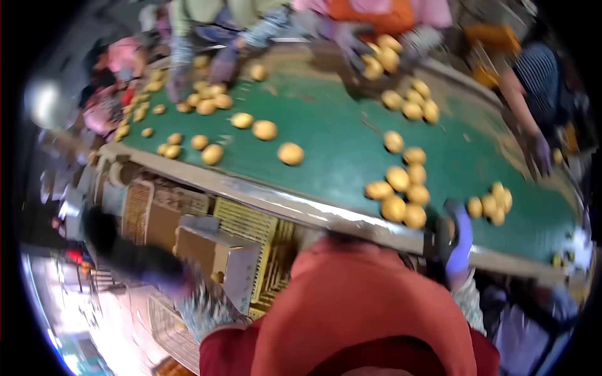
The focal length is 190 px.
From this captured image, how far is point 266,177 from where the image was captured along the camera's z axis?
489 mm

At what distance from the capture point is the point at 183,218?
812 mm

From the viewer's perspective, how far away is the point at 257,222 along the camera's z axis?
866 millimetres

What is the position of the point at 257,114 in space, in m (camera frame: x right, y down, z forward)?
(-0.154, -0.239, 0.512)

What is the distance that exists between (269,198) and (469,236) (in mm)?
416

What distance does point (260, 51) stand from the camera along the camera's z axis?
537 mm

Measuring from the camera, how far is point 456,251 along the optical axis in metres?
0.26

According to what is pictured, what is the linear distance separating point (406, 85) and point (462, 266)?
490mm

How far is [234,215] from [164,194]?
38.5cm

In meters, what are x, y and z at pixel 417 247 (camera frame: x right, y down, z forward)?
(0.235, 0.112, 0.365)

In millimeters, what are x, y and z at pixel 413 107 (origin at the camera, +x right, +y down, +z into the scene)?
(277, -237, 422)

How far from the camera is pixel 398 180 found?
1.310 feet

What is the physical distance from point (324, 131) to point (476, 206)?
0.46 m

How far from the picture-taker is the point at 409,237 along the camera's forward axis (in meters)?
0.37

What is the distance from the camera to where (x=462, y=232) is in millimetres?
260

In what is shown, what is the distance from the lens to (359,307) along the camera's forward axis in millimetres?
205

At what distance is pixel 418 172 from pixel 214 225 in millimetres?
885
